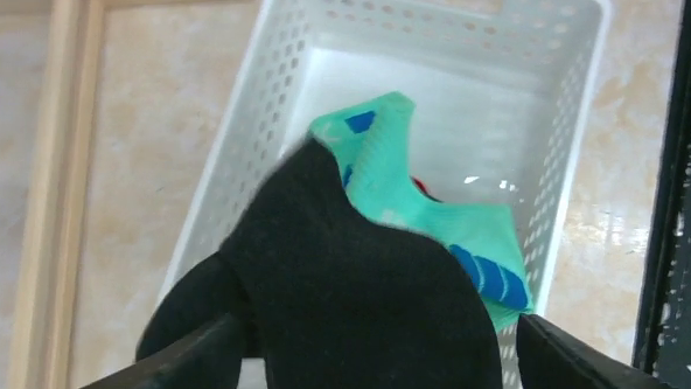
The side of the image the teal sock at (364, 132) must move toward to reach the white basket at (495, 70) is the right.
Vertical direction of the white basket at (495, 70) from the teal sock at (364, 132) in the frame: up
